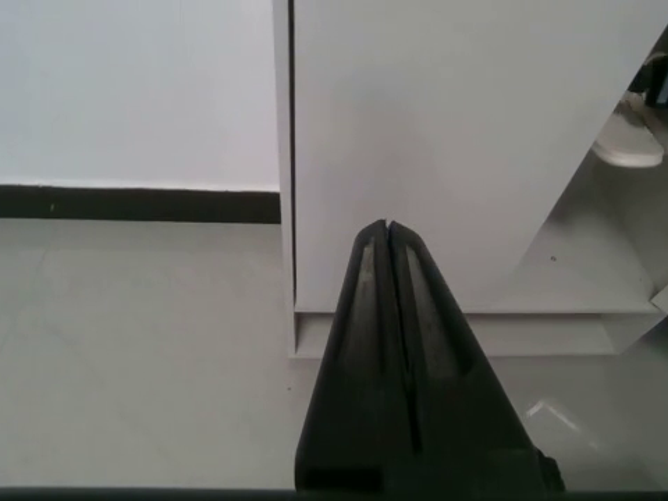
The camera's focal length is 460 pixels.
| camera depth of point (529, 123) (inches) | 12 |
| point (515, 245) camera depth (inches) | 16 |
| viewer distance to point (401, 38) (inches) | 10 |
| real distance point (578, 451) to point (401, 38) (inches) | 21 |
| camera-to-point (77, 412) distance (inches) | 20 |
